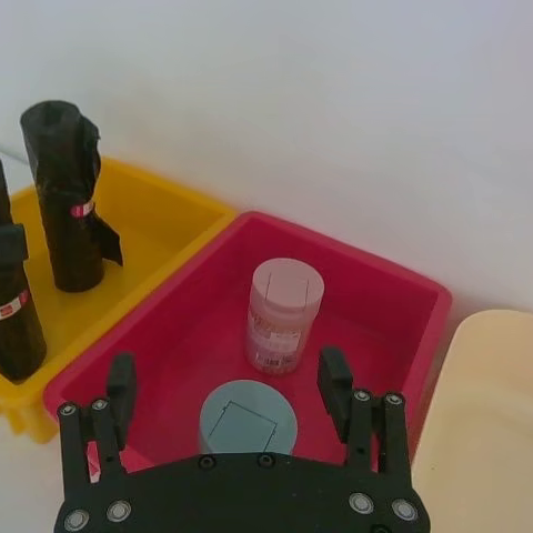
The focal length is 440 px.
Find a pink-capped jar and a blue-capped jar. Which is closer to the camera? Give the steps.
Pink-capped jar: pixel (285, 312), depth ≈ 28.8 cm
Blue-capped jar: pixel (241, 422), depth ≈ 21.9 cm
Compare the depths: 21.9 < 28.8
Answer: blue-capped jar
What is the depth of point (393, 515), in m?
0.094
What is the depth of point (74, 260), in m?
0.371
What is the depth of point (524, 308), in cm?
31.4
